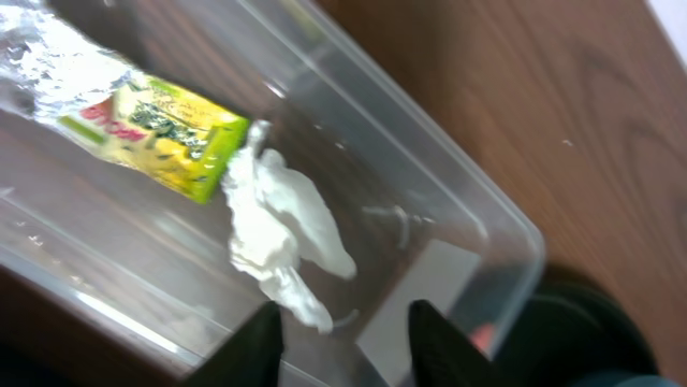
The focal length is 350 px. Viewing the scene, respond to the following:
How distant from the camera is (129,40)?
19.7 centimetres

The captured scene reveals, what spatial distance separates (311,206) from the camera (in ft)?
0.747

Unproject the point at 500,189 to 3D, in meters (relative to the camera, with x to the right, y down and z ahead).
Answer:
(0.129, -0.004, 0.290)

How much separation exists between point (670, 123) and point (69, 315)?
0.536 metres

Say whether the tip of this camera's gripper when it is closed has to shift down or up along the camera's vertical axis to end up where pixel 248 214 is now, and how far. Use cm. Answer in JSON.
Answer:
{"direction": "up", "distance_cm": 2.2}

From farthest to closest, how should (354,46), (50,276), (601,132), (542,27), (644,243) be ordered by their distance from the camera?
(644,243) → (601,132) → (542,27) → (354,46) → (50,276)

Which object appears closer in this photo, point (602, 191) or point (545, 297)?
point (545, 297)

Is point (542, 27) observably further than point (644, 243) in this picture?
No

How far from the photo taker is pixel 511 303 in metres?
0.175

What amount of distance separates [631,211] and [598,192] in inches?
2.02

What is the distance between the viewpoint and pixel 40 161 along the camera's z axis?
0.615ft

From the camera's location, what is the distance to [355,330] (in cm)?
25.2

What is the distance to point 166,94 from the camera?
18.8 centimetres

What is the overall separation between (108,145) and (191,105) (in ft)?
0.151

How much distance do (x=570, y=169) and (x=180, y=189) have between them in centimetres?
32.1

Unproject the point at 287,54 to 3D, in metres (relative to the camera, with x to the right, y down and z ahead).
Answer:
(-0.038, -0.091, 0.226)

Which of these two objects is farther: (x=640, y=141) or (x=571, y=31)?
(x=640, y=141)

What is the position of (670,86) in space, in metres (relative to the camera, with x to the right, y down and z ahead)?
(0.331, -0.110, 0.353)

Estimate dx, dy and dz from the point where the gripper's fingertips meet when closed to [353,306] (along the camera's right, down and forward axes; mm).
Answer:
(6, 47, 155)

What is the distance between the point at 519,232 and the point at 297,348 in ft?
0.536

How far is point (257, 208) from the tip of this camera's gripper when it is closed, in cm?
13.0

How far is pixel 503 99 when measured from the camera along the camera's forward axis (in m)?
0.287

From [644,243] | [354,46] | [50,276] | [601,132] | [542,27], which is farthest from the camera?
[644,243]

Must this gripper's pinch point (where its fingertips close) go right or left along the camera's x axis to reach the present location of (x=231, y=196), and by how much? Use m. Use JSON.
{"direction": "left", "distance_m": 0.069}

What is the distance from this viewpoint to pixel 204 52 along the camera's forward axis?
0.690ft

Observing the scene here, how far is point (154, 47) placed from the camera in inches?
7.93
